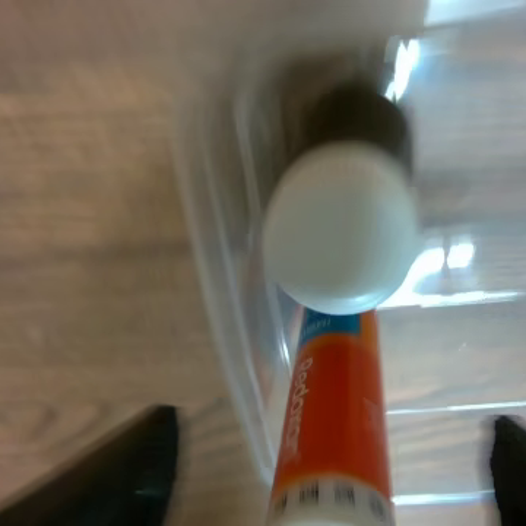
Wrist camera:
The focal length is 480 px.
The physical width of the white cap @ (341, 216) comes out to 27 mm.
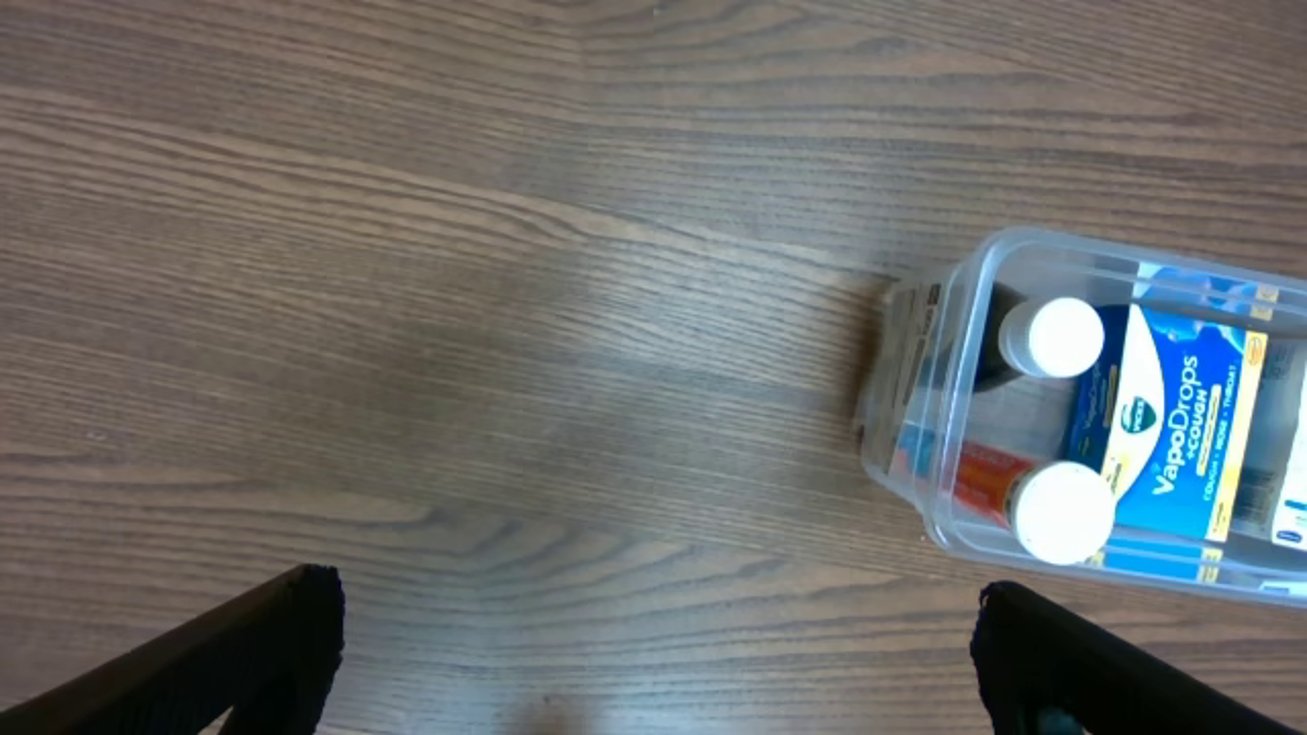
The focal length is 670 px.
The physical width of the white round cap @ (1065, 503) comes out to 36 mm.
